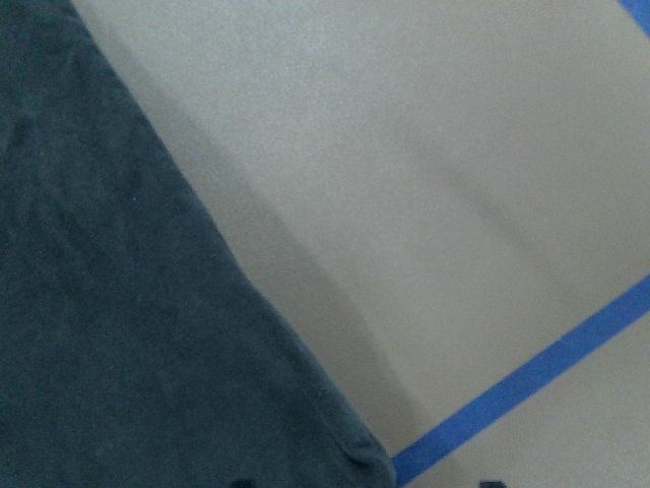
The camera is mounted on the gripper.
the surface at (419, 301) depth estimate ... 169 millimetres.
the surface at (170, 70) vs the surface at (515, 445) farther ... The surface at (170, 70).
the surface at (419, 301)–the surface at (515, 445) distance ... 58 millimetres.
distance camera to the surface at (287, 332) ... 167 millimetres.
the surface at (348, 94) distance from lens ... 181 millimetres.
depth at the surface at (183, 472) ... 164 millimetres.
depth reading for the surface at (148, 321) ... 171 millimetres.
